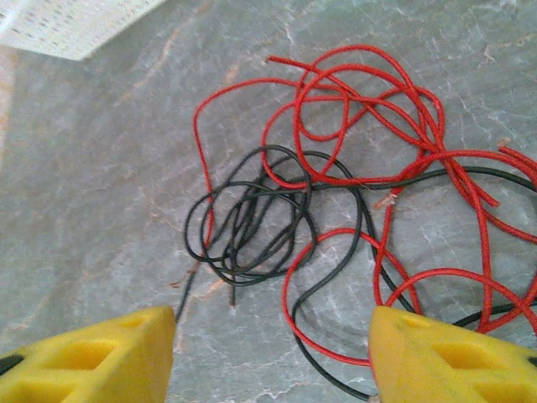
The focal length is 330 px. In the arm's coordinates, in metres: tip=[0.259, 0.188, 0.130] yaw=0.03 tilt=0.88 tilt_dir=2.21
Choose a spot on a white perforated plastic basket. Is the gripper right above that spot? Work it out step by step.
White perforated plastic basket: at (62, 28)
Where the gripper would land: (384, 299)
Offset right in the picture ≈ -0.321 m
Offset up in the picture ≈ 0.288 m
Picture right, in the arm's axes = (cos(yaw), sin(yaw)) = (cos(0.03), sin(0.03)) = (1.000, 0.030)
Picture up, in the arm's axes = (-sin(yaw), cos(yaw)) = (-0.030, 1.000)
Move = offset right · picture right + offset up · picture up = -0.321 · (1.000, 0.030) + 0.288 · (-0.030, 1.000) = (-0.330, 0.278) m
Target = tip + move = (0.259, 0.188) + (-0.330, 0.278) = (-0.071, 0.466) m
Distance to move = √((-0.330)² + 0.278²) = 0.431 m
Lined up (within 0.02 m)? 0.431 ≥ 0.02, so no
